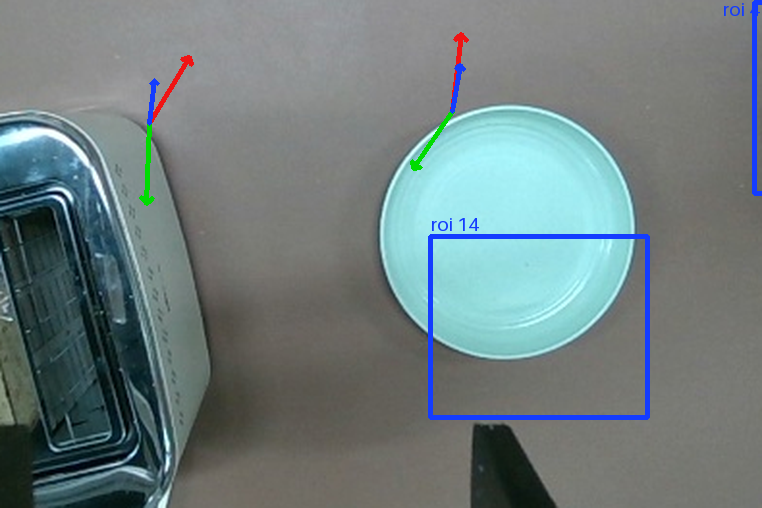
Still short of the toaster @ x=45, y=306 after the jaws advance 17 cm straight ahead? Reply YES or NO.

YES.

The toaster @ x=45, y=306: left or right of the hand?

Left.

